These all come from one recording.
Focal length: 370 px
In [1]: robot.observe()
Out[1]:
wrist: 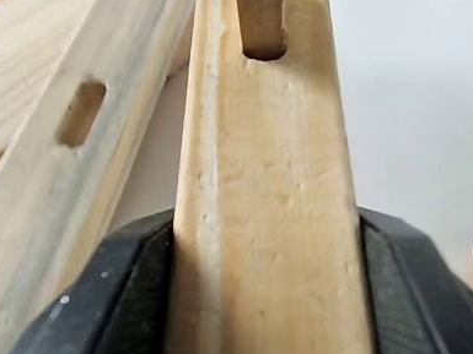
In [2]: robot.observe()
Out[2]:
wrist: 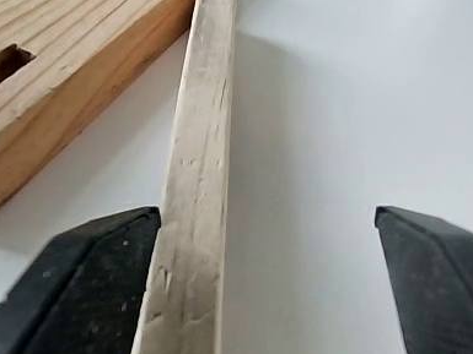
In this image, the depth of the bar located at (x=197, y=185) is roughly 4.5 inches.
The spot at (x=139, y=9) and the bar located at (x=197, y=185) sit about 3.9 inches from each other.
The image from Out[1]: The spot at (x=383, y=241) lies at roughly 2.7 inches from the camera.
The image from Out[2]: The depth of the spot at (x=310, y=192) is 5.8 inches.
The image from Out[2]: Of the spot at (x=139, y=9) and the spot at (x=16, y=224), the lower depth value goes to the spot at (x=16, y=224).
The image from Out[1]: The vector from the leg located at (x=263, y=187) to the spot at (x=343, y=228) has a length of 0.8 inches.
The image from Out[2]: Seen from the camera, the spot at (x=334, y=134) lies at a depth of 6.6 inches.
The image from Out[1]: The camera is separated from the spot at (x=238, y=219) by 3.2 inches.
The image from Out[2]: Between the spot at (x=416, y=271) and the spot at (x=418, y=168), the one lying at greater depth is the spot at (x=418, y=168).
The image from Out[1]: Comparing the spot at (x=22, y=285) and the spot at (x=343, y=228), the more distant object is the spot at (x=22, y=285).
